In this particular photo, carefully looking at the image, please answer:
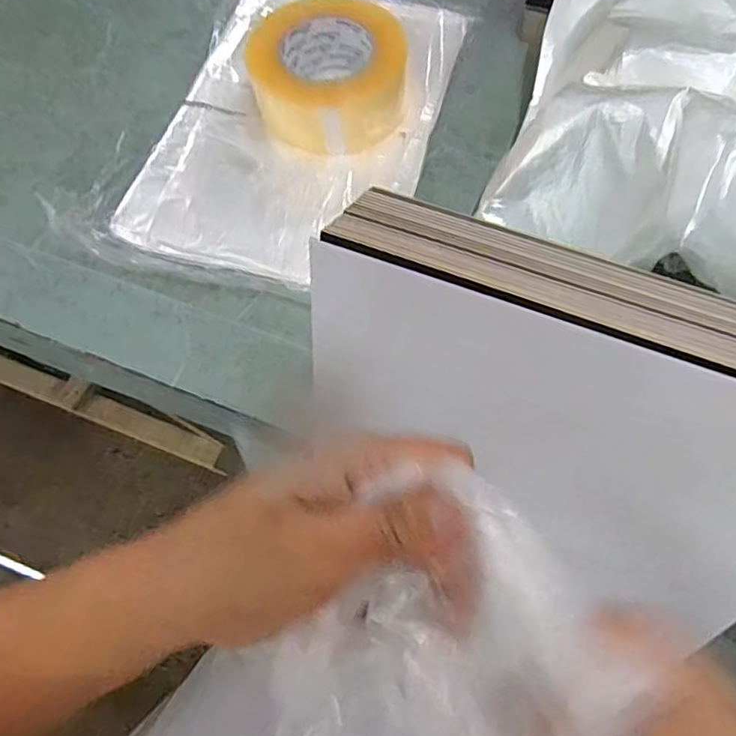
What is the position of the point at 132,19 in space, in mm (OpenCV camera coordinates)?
(-241, -364, 640)

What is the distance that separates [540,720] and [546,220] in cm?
34.9

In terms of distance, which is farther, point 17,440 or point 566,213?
point 17,440

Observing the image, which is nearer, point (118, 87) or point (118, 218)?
point (118, 218)

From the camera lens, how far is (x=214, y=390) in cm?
43.9

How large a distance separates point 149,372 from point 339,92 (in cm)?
27.2

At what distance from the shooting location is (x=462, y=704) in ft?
0.554

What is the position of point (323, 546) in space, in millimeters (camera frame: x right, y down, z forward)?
(-12, 51, 168)

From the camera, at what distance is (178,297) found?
475mm

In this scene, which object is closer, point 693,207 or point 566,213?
point 693,207

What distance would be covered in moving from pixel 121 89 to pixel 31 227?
0.566 feet

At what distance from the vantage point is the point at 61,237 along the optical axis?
0.504 meters

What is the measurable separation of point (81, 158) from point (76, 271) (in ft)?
0.419

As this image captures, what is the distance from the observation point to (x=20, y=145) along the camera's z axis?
1.858 feet

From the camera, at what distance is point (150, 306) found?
1.559 ft

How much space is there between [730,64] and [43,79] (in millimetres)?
608

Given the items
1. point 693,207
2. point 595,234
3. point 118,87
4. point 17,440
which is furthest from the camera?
point 17,440

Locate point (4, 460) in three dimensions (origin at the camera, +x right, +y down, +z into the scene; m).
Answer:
(-0.848, 0.220, 1.487)

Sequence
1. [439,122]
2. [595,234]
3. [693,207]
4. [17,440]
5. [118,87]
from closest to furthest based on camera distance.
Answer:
[693,207] → [595,234] → [439,122] → [118,87] → [17,440]

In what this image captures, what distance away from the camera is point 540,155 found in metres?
0.411

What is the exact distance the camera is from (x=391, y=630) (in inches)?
7.01

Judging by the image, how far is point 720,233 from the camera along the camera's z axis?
13.11 inches

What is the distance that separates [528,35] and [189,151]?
0.340m
